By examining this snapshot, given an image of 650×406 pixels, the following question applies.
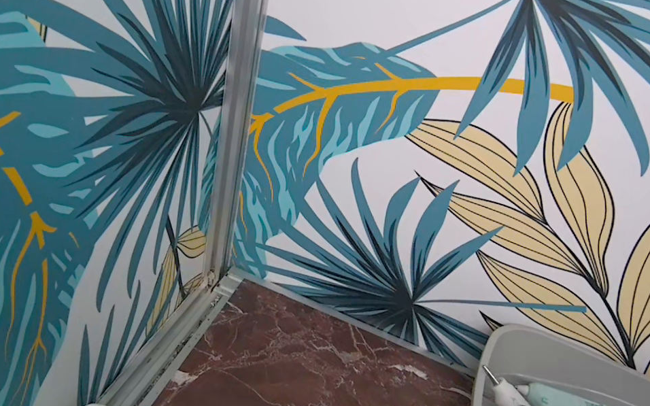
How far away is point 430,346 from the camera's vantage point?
72.1 centimetres

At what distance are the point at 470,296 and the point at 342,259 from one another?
7.50 inches

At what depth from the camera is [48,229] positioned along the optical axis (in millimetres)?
362

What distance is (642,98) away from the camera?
532mm

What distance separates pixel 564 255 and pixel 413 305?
211 mm

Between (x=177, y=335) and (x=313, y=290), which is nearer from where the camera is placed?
(x=177, y=335)

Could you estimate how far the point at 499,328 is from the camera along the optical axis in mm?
634

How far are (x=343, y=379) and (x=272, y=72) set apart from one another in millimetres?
398

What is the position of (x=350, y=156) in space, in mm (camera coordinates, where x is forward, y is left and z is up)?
(640, -32, 56)

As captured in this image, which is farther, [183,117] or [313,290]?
[313,290]

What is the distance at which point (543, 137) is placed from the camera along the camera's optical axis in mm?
570

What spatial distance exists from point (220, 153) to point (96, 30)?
311mm

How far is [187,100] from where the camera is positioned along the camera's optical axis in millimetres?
532

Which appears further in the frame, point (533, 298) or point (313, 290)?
point (313, 290)

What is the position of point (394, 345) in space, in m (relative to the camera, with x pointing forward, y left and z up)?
(0.686, -0.101, -0.204)

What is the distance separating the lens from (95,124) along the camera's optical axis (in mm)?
383

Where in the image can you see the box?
[481, 404]

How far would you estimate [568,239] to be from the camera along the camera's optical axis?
60.6 cm
